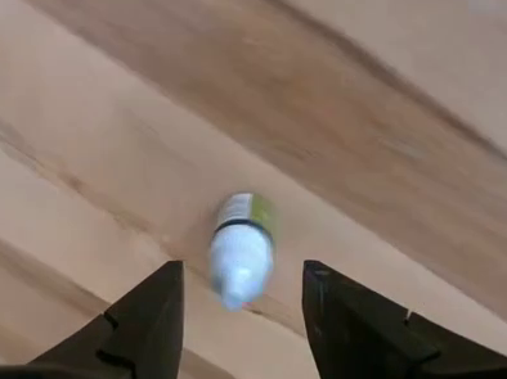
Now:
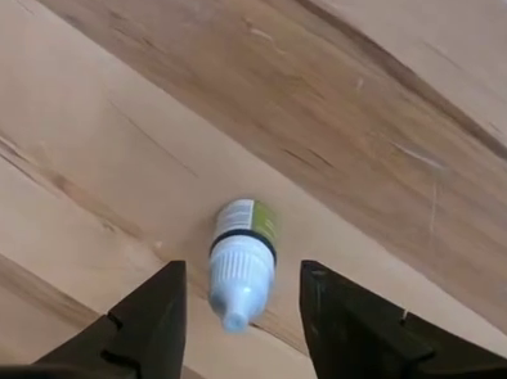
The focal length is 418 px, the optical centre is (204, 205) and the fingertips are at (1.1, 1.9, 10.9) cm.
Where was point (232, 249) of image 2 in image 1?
[231, 237]
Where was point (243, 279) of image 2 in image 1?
[241, 263]
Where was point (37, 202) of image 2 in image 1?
[54, 202]
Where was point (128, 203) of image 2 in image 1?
[137, 200]
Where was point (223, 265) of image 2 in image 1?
[222, 251]
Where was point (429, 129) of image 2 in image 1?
[413, 123]
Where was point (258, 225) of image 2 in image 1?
[255, 215]
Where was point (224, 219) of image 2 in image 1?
[224, 211]
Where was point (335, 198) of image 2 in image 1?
[328, 190]
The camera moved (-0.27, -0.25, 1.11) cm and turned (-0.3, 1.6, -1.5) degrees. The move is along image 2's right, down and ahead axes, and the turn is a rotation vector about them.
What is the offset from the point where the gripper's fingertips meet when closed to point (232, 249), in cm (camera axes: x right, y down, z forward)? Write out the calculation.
Same point in image 1: (231, 237)
Lens distortion: small, but the parallax is too slight for a reliable depth
Depth by eye: about 11.3 cm
Right of the camera = (x - centre x) * depth / focal length = (232 - 204) * 11.3 / 418 = 0.8 cm
Down from the camera = (y - centre y) * depth / focal length = (249 - 205) * 11.3 / 418 = 1.2 cm
Offset = (right, down, depth) - fingertips = (0.8, 1.2, 11.3) - (1.1, 1.9, 10.9) = (-0.3, -0.7, 0.4) cm
Between the fingers? maybe
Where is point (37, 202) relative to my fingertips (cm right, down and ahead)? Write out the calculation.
Same point in image 1: (54, 202)
Lens distortion: small
Corrected for the turn = (54, 202) rotated by (0.3, -1.6, 1.5) degrees = (41, 196)
Shift in y = 196 - 202 = -6 px, too small to triangulate
Depth by eye: about 14.4 cm
Right of the camera = (x - centre x) * depth / focal length = (37 - 204) * 14.4 / 418 = -5.8 cm
Down from the camera = (y - centre y) * depth / focal length = (202 - 205) * 14.4 / 418 = -0.1 cm
Offset = (right, down, depth) - fingertips = (-5.8, -0.1, 14.4) - (1.1, 1.9, 10.9) = (-6.9, -2.0, 3.5) cm
Between the fingers? no
